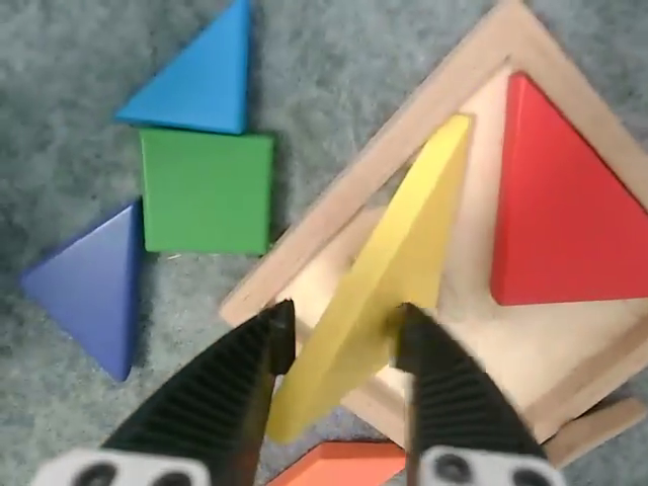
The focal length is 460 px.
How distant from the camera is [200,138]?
0.123m

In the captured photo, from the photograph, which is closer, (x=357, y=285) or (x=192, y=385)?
(x=192, y=385)

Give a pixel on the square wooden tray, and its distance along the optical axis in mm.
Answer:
(385, 163), 129 mm

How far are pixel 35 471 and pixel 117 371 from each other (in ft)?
0.233

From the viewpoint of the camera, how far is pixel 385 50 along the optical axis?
12.5cm

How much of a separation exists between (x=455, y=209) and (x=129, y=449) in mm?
104

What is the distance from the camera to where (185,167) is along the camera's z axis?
0.125 m

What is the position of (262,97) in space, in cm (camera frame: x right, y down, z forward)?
(-2.0, -4.1, 12.9)

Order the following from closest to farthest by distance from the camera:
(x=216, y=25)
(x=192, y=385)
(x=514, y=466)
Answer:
(x=514, y=466) < (x=192, y=385) < (x=216, y=25)

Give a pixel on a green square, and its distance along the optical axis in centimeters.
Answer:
(205, 191), 12.8 centimeters

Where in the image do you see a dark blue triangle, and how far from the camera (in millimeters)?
(92, 285), 140 millimeters

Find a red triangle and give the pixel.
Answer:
[557,213]

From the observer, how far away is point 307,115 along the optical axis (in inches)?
5.17

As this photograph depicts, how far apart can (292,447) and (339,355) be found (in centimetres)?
7.8

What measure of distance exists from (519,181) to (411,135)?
0.033 m

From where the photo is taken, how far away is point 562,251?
13.6 cm

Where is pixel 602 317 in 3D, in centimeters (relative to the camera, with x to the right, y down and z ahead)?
(9.1, 2.5, 15.5)

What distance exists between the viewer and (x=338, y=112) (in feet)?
0.430

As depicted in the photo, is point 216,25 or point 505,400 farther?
point 216,25

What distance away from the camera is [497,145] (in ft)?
0.434

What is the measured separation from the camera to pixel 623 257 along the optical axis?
0.451 feet
